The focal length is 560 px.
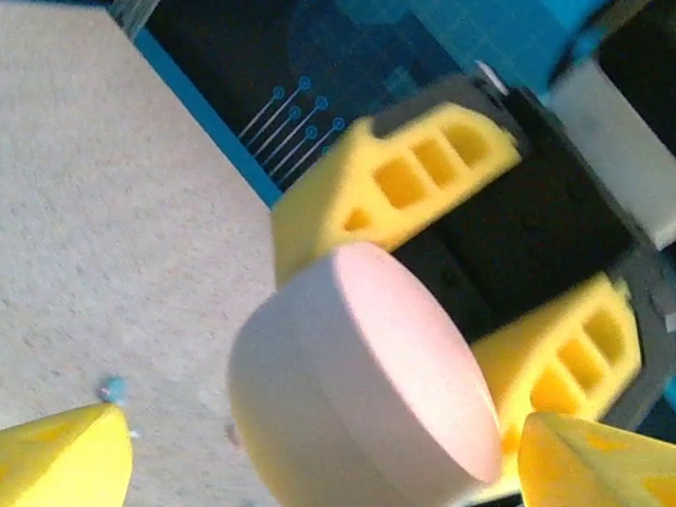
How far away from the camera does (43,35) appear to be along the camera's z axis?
0.636 metres

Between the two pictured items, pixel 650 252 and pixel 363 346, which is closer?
pixel 363 346

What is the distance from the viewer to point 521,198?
0.512 ft

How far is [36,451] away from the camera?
0.235 feet

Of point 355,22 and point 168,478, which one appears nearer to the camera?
point 168,478

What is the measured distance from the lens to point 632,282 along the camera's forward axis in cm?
13.3

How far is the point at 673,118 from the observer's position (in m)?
0.127

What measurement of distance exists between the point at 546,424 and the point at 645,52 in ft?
0.282

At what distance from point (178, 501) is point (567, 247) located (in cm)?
38.0

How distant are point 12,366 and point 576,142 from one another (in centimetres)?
40.1

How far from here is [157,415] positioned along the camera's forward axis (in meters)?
0.455

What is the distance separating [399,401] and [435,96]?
8.6 cm

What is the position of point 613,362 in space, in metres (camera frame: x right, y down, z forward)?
(0.059, 0.023, 0.122)

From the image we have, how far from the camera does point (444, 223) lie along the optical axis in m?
0.171

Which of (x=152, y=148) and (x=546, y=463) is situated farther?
(x=152, y=148)

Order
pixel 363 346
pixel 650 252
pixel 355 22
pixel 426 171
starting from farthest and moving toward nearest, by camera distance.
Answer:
1. pixel 355 22
2. pixel 650 252
3. pixel 426 171
4. pixel 363 346

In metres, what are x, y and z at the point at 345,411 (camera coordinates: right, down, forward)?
(0.001, 0.018, 0.064)

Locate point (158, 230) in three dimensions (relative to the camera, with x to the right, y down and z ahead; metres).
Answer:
(-0.190, -0.024, 0.583)

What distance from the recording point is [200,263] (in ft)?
1.960

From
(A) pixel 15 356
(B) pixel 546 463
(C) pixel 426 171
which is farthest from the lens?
(A) pixel 15 356

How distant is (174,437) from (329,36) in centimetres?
52.5

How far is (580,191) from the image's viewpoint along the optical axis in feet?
0.483

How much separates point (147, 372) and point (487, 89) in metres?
0.406
